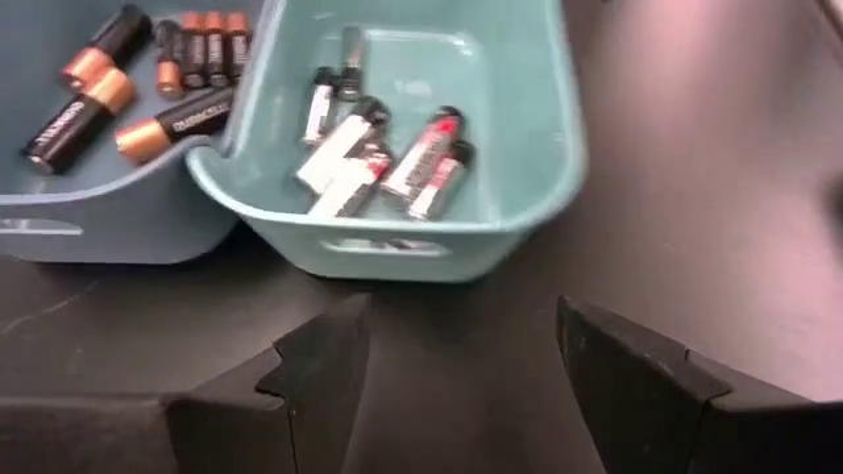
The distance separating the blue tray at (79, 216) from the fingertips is 11.3 centimeters.
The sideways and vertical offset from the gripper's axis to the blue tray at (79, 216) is 10.9 centimeters to the left and 2.1 centimeters up.
